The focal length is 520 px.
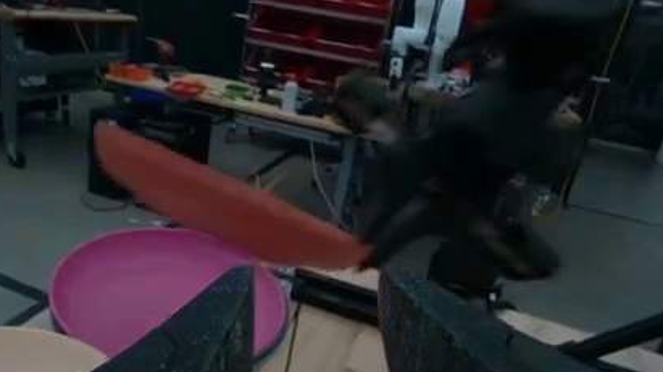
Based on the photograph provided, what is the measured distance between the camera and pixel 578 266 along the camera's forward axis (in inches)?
143.10

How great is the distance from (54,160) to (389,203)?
13.444 feet

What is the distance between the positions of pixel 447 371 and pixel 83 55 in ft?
14.922

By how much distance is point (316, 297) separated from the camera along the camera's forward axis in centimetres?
84.2

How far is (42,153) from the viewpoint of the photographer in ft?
12.720

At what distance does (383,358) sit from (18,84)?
3.755 meters

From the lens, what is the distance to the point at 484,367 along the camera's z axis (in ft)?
0.218

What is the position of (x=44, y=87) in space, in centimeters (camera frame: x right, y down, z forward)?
(-222.3, -76.4, 384.0)

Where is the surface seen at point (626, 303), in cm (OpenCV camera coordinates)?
(172.1, 69.5, 322.0)

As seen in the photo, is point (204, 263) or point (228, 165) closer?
point (204, 263)

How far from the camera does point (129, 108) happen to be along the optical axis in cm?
338.6

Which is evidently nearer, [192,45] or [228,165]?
[228,165]

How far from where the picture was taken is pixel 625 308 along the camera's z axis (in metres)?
3.165

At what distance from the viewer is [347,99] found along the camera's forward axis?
37.0cm

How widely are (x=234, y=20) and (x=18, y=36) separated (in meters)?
1.988

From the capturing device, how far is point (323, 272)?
0.924 metres

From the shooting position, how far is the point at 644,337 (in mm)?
708

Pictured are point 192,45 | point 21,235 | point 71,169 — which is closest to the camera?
point 21,235

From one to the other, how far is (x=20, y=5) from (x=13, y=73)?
57.5cm

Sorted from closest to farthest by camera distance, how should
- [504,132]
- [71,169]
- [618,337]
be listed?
[504,132] → [618,337] → [71,169]

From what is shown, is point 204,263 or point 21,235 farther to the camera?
point 21,235

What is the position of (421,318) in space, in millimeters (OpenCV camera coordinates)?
(14, 21, 84)

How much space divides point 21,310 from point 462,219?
226.8 cm
